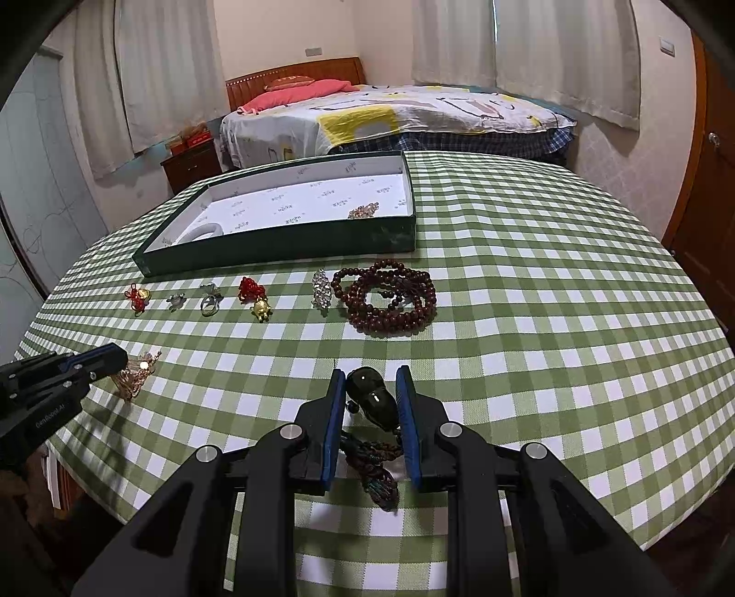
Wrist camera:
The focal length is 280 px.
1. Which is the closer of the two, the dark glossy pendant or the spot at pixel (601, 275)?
dark glossy pendant
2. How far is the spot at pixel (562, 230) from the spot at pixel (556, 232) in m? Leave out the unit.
0.013
